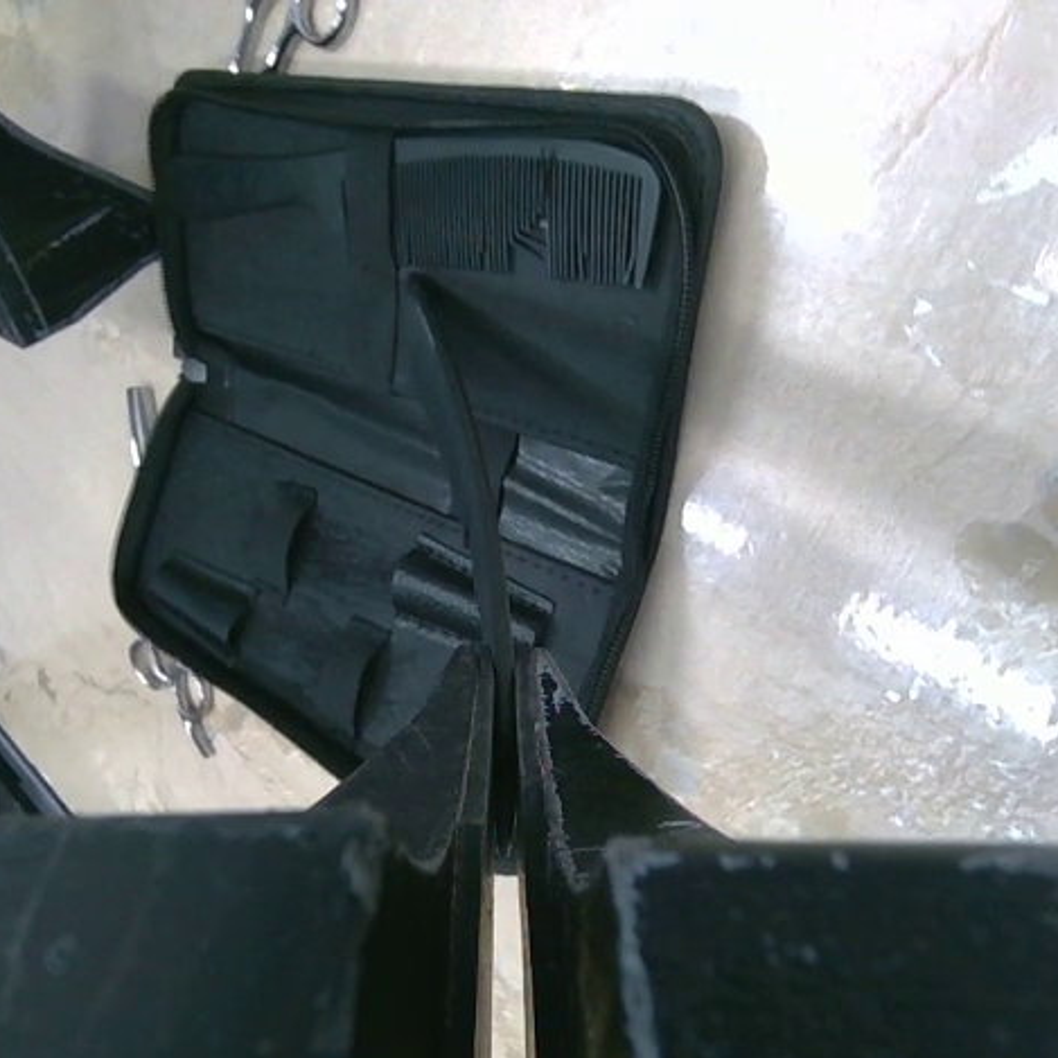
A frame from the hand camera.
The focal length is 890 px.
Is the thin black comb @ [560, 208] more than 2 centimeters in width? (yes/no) Yes.
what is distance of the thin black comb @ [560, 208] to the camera 22.3 centimeters.
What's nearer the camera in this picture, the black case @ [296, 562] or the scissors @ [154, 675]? The black case.
